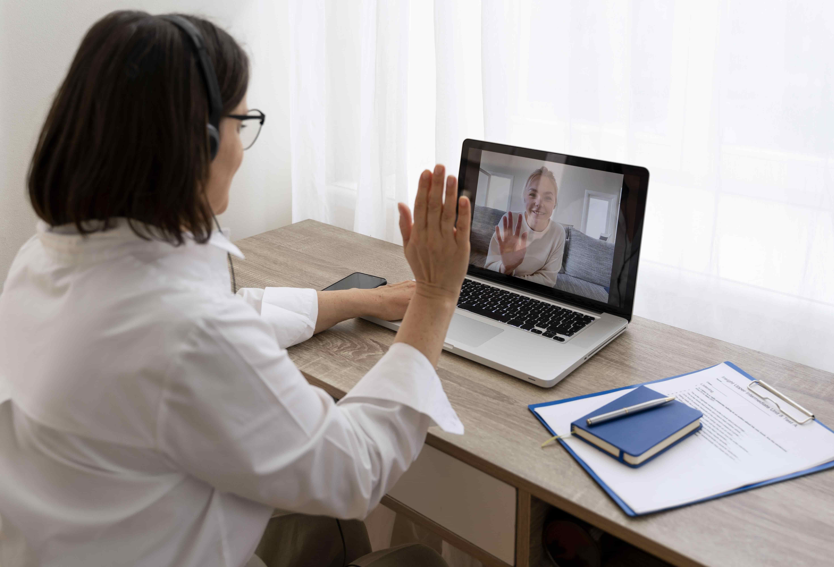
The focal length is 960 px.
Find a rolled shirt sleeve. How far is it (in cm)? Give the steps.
Position in the image: (293, 420)
Endpoints: (163, 400), (460, 432)
Size in pixels = √((460 − 163)² + (432 − 400)²) = 299 px
Actual size ≈ 32.0 cm
Distance = focal length × actual size / size in pixels = 960 × 32.0 / 299 = 102.7 cm
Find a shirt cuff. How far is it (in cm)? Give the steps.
Position in the image: (407, 385)
Endpoints: (370, 369), (462, 424)
Size in pixels = √((462 − 370)² + (424 − 369)²) = 107 px
Actual size ≈ 12.8 cm
Distance = focal length × actual size / size in pixels = 960 × 12.8 / 107 = 114.8 cm
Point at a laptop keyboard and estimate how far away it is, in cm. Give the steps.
Position in the image: (521, 310)
Endpoints: (461, 294), (583, 327)
Size in pixels = √((583 − 461)² + (327 − 294)²) = 126 px
Actual size ≈ 19.8 cm
Distance = focal length × actual size / size in pixels = 960 × 19.8 / 126 = 150.9 cm
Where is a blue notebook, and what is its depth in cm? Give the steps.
Position in the image: (639, 427)
Endpoints: (575, 435), (702, 415)
Size in pixels = √((702 − 575)² + (435 − 415)²) = 129 px
Actual size ≈ 15.7 cm
Distance = focal length × actual size / size in pixels = 960 × 15.7 / 129 = 116.8 cm
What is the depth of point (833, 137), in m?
1.552
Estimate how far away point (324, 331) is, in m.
1.495
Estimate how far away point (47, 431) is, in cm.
100.8
